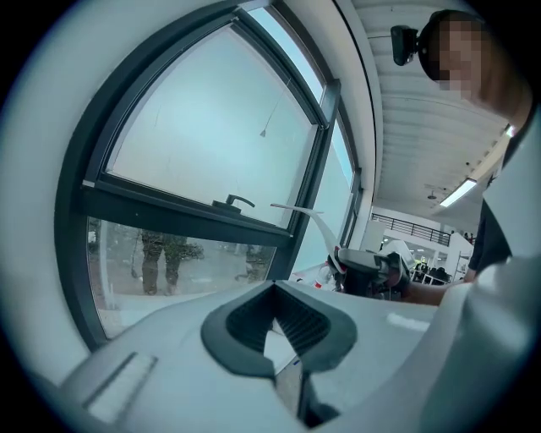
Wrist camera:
Say the depth of the point at (322, 139). Use centimeters.

74.5 centimeters

distance from camera to the point at (359, 157) (centimeters)?

180.1 centimeters

whats closer to the camera the point at (198, 274) or the point at (357, 124)

the point at (198, 274)

